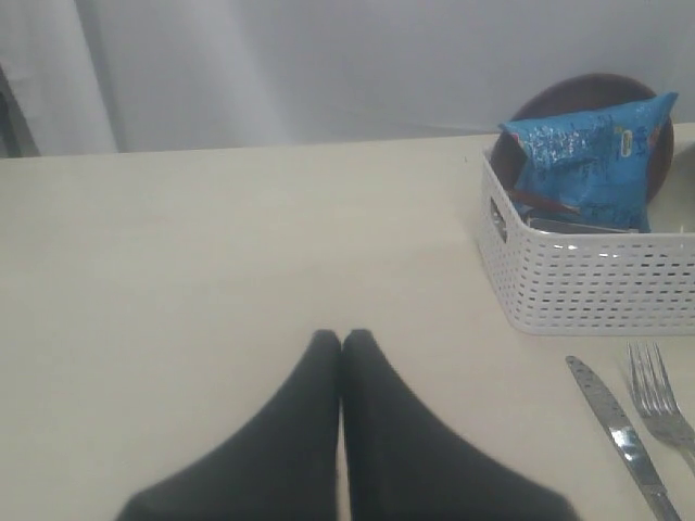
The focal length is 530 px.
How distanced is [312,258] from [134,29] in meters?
0.434

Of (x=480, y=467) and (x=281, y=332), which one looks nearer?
(x=480, y=467)

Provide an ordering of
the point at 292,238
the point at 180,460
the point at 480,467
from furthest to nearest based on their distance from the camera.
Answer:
the point at 292,238
the point at 180,460
the point at 480,467

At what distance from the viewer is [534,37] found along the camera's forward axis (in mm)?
776

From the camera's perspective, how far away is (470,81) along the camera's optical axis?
807mm

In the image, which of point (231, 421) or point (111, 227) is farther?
point (111, 227)

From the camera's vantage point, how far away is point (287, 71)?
766 mm

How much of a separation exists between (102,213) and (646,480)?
484 millimetres

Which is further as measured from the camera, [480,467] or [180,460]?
[180,460]

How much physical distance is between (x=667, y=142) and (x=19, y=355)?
1.612 feet

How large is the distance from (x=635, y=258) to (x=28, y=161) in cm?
61.5

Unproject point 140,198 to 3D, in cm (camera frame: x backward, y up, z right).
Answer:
(-54.6, 3.9, -20.8)

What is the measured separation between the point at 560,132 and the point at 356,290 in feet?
0.627

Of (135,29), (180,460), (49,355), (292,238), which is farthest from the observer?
(135,29)

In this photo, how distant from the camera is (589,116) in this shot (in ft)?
1.271

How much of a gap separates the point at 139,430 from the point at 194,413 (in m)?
0.032

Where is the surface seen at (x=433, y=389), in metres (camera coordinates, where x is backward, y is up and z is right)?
(-0.346, -0.099, 0.057)

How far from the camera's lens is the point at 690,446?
0.310 meters

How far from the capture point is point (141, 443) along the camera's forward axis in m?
0.312

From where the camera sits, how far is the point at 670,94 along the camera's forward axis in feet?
1.263

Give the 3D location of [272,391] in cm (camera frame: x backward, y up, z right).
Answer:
(-34.4, -9.9, -4.7)

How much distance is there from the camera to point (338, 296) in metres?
0.420

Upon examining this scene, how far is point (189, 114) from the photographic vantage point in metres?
0.765
